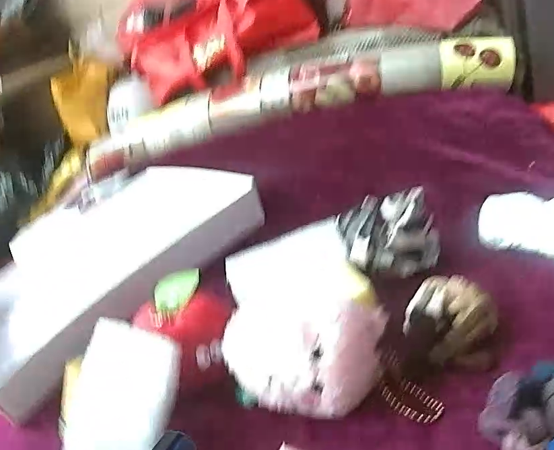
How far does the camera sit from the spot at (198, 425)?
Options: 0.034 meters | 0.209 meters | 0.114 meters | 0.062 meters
0.209 meters
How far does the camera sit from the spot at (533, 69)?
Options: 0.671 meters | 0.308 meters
0.671 meters
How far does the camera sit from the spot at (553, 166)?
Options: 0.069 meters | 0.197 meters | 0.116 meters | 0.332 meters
0.332 meters
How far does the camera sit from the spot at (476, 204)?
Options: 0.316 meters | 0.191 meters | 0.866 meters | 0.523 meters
0.316 meters
